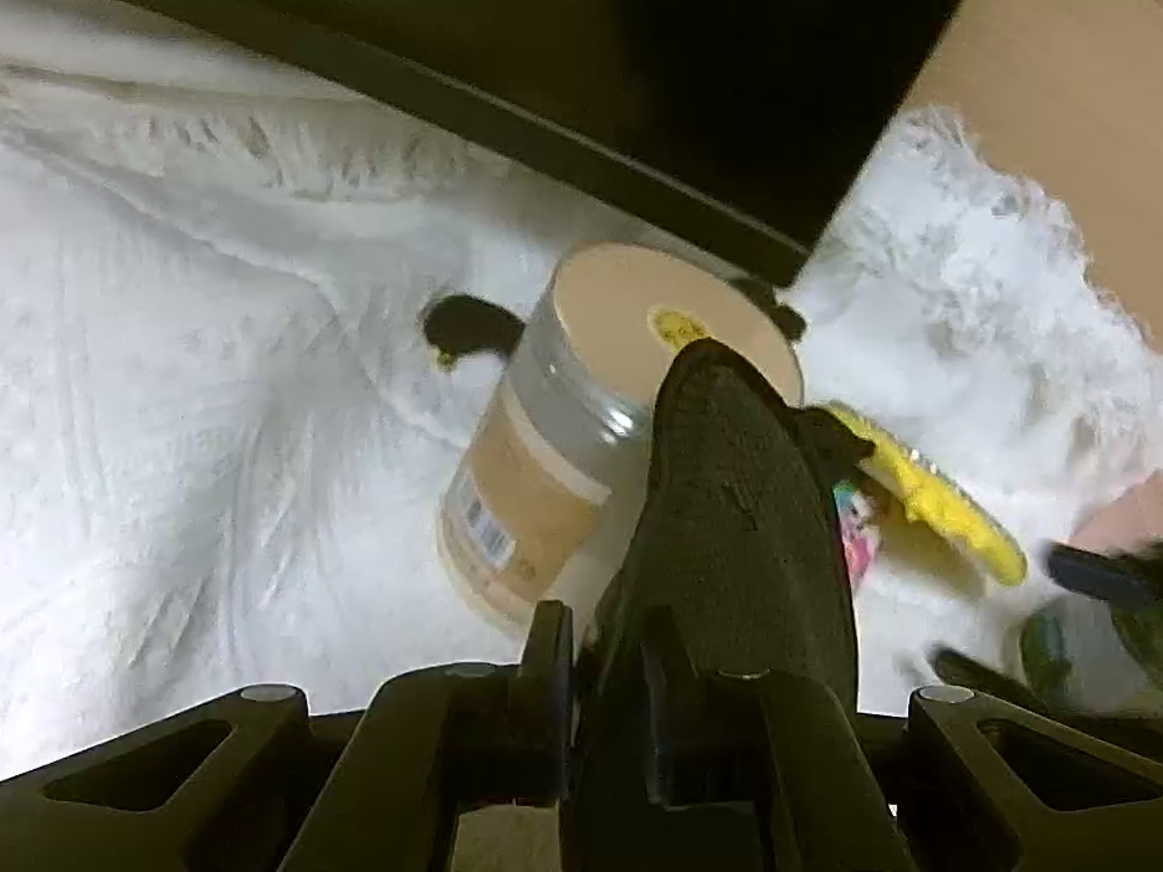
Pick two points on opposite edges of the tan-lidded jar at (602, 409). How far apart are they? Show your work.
Physical size ≈ 11.4 cm
Opposite edges: (448, 565), (727, 284)
Size in pixels = √((727 - 448)² + (565 - 284)²) = 396 px
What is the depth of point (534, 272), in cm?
35.1
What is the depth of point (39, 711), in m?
0.173
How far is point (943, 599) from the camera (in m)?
0.368
